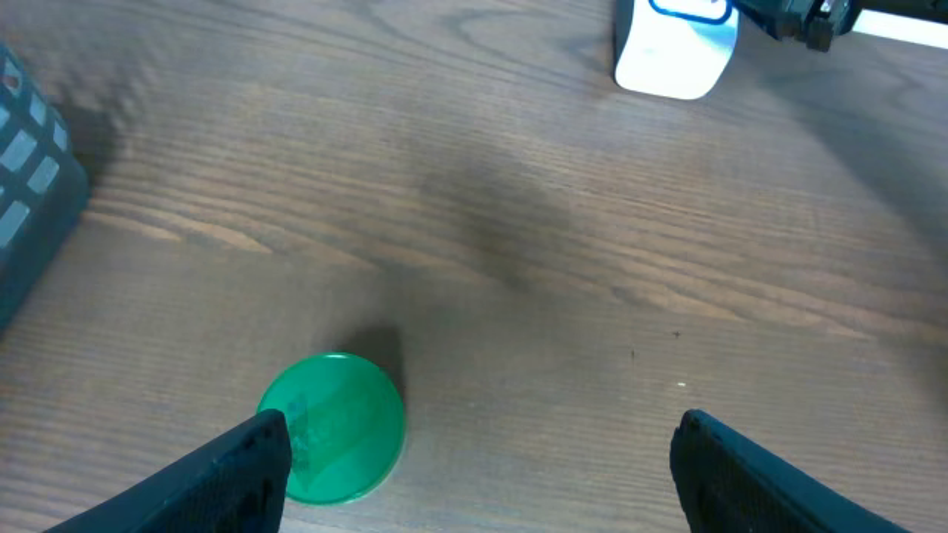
- the green disc at (334, 394) left-right relation to gripper: left
- the green disc at (334, 394) forward distance from tips along the approach axis (metres): 0.093
